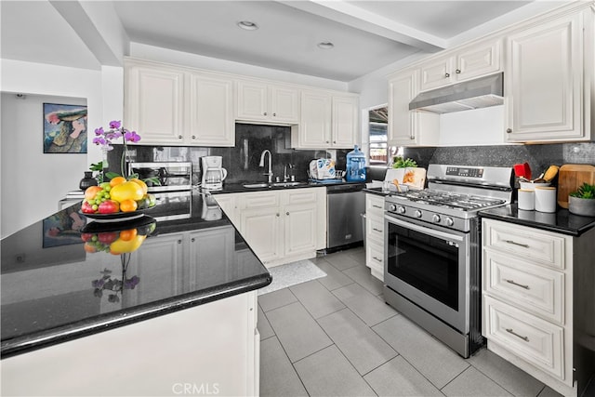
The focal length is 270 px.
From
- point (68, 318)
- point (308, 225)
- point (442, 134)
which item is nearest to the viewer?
point (68, 318)

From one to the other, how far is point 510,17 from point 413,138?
4.02 ft

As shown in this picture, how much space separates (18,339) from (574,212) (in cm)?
253

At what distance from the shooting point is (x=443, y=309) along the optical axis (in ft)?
6.26

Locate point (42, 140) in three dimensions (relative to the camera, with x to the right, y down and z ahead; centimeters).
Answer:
(-383, -86, 408)

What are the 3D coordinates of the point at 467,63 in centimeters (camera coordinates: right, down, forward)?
(143, -114, 229)

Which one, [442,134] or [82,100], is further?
[82,100]

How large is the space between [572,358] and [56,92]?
5402mm

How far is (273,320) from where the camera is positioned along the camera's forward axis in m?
2.20

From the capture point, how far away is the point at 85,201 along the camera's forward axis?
1300mm

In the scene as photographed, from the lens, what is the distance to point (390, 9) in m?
2.35

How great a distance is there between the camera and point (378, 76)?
151 inches

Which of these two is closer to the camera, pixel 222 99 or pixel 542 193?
pixel 542 193

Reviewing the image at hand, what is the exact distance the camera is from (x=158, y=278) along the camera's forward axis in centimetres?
71

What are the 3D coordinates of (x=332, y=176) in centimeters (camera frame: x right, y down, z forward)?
(51, -33, 402)

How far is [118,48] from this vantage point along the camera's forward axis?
2482mm

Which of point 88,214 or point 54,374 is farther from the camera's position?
point 88,214

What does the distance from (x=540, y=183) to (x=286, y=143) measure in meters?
2.84

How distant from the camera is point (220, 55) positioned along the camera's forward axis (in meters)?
3.37

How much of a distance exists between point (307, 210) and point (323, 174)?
2.38 ft

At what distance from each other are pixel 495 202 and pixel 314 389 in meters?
1.86

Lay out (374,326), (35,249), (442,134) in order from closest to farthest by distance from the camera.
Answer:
1. (35,249)
2. (374,326)
3. (442,134)

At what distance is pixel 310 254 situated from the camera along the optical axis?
11.6 feet
